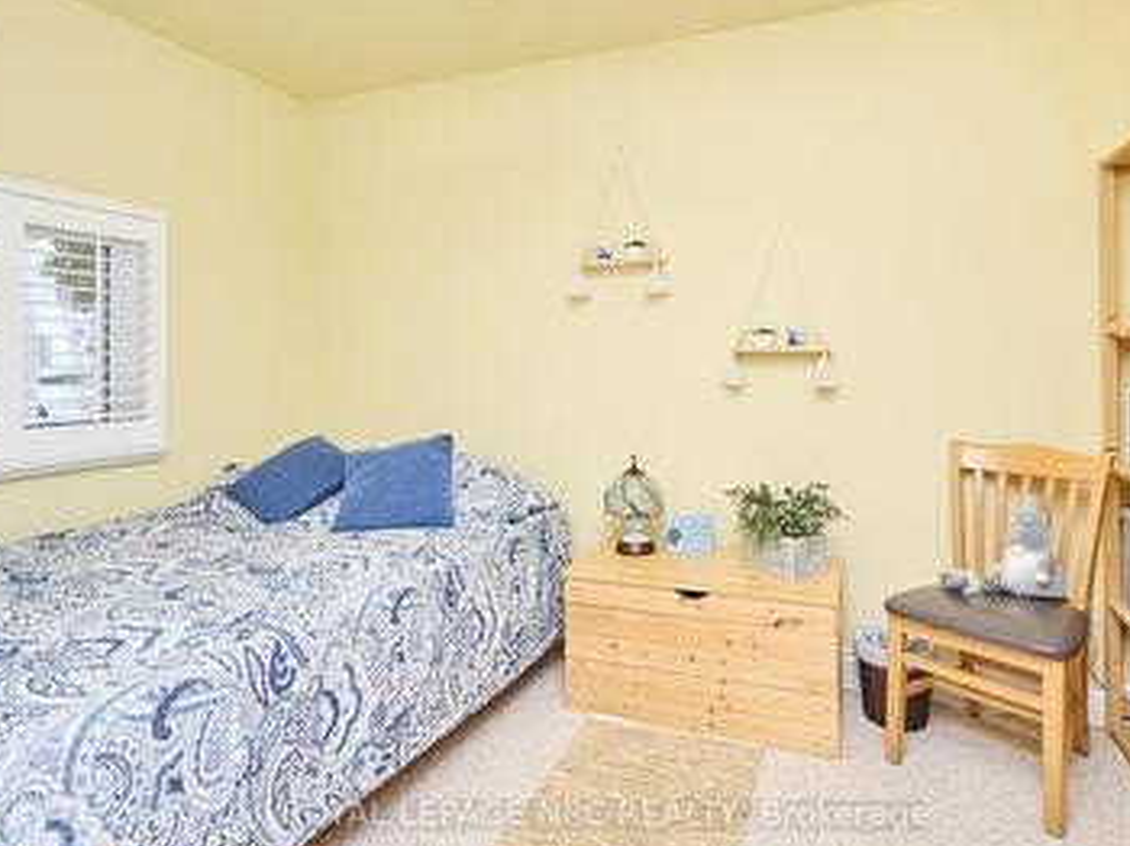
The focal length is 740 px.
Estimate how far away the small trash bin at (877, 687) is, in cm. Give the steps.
Opposite edges: (872, 625), (884, 726)
Real size ≈ 32.8 cm
Size in pixels = √((884 − 872)² + (726 − 625)²) = 102 px
Distance = focal length × real size ÷ size in pixels = 740 × 32.8 ÷ 102 = 238.0 cm
